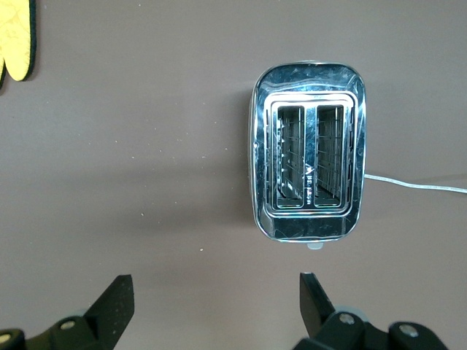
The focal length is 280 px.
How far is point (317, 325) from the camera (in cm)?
11.7
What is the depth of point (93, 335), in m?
0.10
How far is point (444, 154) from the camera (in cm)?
55.1
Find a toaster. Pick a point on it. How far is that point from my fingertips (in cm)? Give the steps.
Where the fingertips would meet: pixel (216, 278), depth: about 16.4 cm
Toaster: pixel (309, 149), depth: about 38.1 cm
Forward = object depth - fingertip depth = 38.1 - 16.4 = 21.7 cm
Right of the fingertips: about 11.0 cm
Down from the fingertips: about -9.5 cm
Total distance = sqrt(forward^2 + right^2 + down^2) = sqrt(21.7^2 + 11.0^2 + (-9.5)^2) = 26.1 cm
